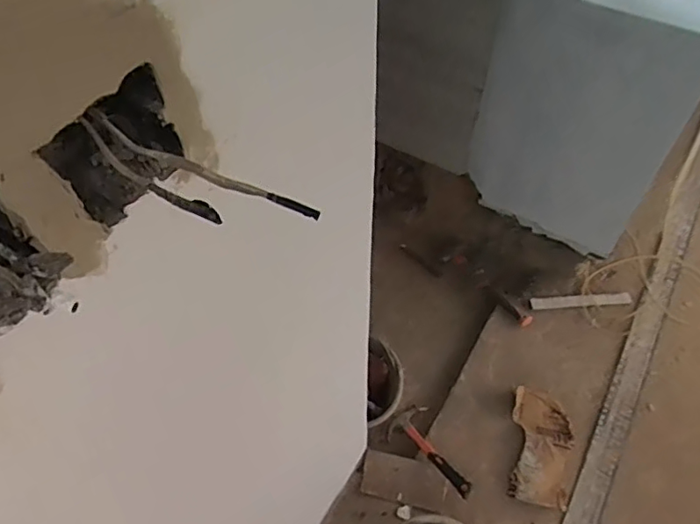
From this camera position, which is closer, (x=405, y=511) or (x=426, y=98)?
(x=405, y=511)

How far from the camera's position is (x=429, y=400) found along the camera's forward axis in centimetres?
151.6

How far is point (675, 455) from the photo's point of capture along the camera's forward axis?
4.986ft

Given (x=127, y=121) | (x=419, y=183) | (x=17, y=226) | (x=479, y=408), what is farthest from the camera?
(x=419, y=183)

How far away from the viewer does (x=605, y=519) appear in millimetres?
1383

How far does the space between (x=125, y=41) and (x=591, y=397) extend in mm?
1549

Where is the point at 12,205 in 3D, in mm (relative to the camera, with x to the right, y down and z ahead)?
(-134, -22, 228)

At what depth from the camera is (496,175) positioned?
157.1 cm

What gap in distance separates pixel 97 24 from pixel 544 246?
1544 mm

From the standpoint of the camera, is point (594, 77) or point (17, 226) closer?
point (17, 226)

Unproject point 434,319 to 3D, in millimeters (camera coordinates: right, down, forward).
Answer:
(236, 162, 1602)

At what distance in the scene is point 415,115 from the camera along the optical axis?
1602 mm

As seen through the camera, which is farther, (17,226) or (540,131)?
(540,131)

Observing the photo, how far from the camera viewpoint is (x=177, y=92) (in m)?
0.277

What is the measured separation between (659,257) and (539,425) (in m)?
0.691

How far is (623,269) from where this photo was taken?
5.552 feet

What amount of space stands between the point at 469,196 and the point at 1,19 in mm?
1543

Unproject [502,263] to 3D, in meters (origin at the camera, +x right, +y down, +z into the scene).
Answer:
(0.452, 0.005, 1.693)

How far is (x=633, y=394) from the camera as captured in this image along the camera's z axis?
155.5cm

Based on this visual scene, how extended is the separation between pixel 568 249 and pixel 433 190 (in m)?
0.413

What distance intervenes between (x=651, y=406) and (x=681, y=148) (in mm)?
686

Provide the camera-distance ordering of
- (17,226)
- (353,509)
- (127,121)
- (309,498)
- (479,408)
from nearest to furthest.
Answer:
1. (17,226)
2. (127,121)
3. (309,498)
4. (353,509)
5. (479,408)

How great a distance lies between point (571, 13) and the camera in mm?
1150
